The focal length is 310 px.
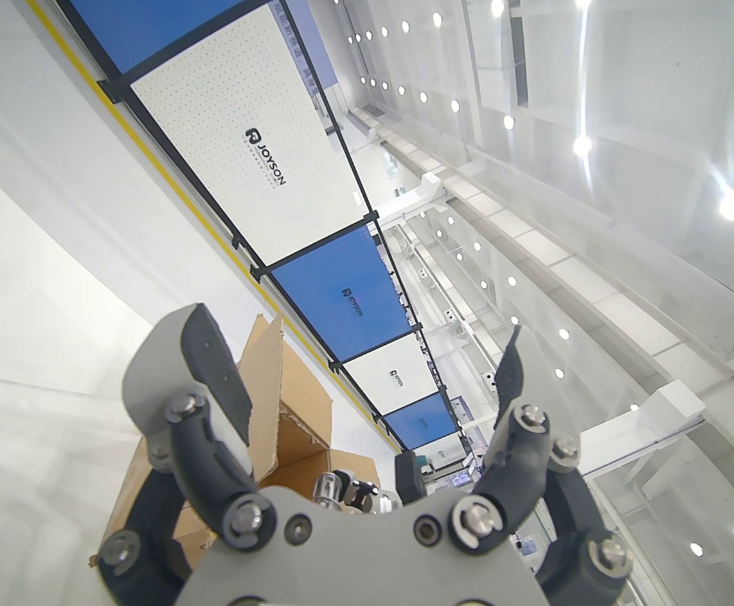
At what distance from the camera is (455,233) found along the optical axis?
828.0 centimetres

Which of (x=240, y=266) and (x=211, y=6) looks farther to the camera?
(x=240, y=266)

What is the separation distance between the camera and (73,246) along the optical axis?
1.139 meters

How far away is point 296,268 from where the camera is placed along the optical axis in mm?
2734

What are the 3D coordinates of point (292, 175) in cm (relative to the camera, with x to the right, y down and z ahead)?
(-54.3, -92.8, 223.7)

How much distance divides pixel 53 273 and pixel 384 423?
453.5 cm

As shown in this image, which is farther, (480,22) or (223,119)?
(480,22)

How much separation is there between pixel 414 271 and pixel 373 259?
5.558m

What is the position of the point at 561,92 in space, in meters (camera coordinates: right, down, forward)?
(3.447, -3.753, 5.349)

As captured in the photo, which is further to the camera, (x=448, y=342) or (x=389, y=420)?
(x=448, y=342)

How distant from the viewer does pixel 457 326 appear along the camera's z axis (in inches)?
298.77

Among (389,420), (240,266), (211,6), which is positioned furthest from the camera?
(389,420)

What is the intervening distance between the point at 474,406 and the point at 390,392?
342.3cm

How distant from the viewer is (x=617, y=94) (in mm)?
4672

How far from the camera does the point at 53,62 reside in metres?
1.391

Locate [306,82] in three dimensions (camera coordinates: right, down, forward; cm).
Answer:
(-38.5, -139.2, 192.6)

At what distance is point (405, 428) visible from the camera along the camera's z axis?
4.655 metres

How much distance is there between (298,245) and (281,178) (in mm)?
551

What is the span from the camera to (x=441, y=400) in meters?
4.331

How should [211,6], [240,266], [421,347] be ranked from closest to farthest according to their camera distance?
[211,6]
[240,266]
[421,347]

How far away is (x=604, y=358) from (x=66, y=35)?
7.833 meters

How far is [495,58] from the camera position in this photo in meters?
5.850

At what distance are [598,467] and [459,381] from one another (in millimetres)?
2943
